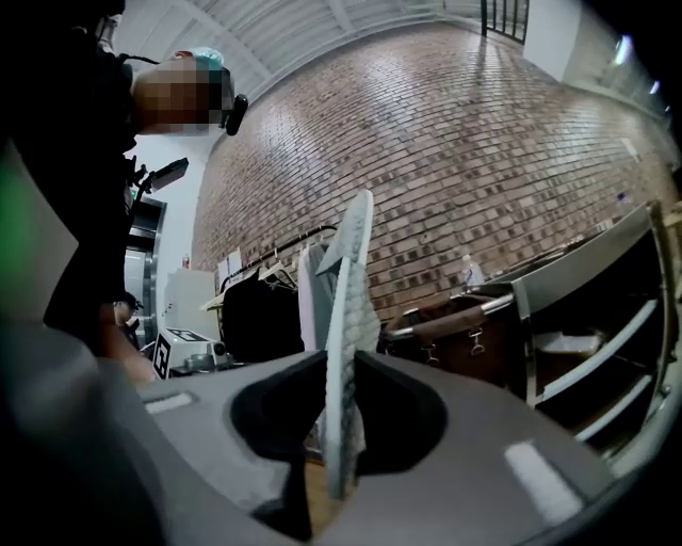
please estimate depth for point [402, 158]
81.6 cm
Point [274, 180] and point [469, 189]: which of them is farther from the lens?
point [274, 180]
From this vantage point, how far off is point [490, 262]?
60.1 cm
Is the camera more than 80 cm away from point [346, 124]? Write 1 for yes and 0 for no.
1
